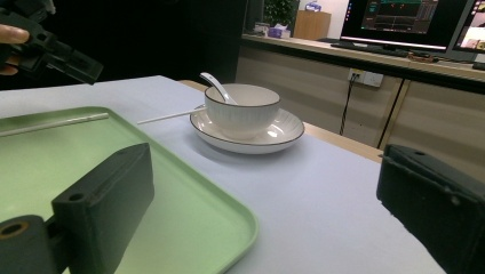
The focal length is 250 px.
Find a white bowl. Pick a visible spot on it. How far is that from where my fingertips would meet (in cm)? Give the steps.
Where the fingertips would meet: pixel (261, 151), depth: about 11.2 cm
White bowl: pixel (241, 120), depth: about 33.8 cm
Ahead = object depth - fingertip depth = 33.8 - 11.2 = 22.6 cm
Right of the fingertips: about -0.9 cm
Down from the fingertips: about -2.8 cm
Straight-line distance = sqrt(ahead^2 + right^2 + down^2) = sqrt(22.6^2 + (-0.9)^2 + (-2.8)^2) = 22.8 cm
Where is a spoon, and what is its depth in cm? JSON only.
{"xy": [209, 78], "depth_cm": 39.9}
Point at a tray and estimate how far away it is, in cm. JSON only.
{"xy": [196, 234], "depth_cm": 21.5}
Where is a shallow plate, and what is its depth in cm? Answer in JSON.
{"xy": [285, 130], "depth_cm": 40.5}
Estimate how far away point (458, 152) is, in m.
1.221
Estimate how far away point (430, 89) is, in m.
1.218
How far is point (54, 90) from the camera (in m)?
0.509
